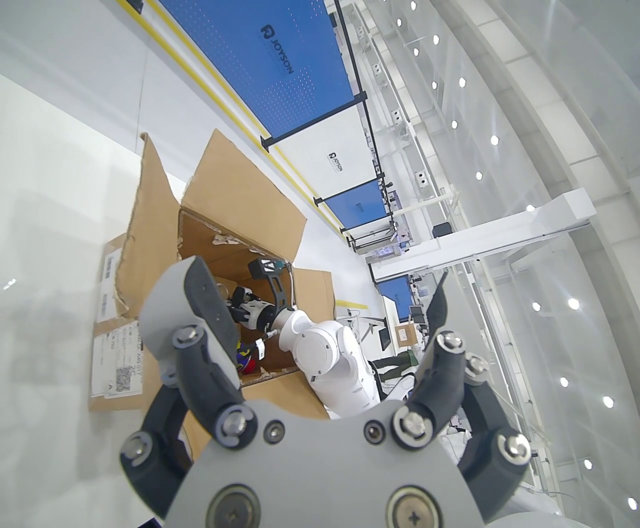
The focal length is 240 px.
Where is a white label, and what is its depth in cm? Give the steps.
Pixel: (116, 367)
Edges: (116, 329), (116, 397)
Span in the image = 397 - 329 = 68 px
True span ≈ 7.8 cm
Depth = focal length × true span / span in the image = 240 × 7.8 / 68 = 27.5 cm
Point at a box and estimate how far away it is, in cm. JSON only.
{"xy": [232, 217], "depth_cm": 38.3}
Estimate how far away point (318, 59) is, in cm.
185.0
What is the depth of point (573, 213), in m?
4.95
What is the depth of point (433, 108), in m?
7.66
